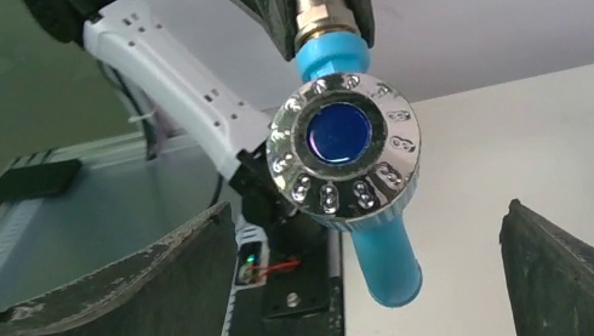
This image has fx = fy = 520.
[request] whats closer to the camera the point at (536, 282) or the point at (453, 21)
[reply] point at (536, 282)
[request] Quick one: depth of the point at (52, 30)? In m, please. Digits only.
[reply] 0.527
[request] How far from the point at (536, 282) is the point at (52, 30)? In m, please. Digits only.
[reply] 0.525
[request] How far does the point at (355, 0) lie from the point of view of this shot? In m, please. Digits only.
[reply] 0.202
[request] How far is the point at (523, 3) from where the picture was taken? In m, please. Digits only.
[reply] 0.728
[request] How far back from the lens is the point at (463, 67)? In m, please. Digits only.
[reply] 0.801
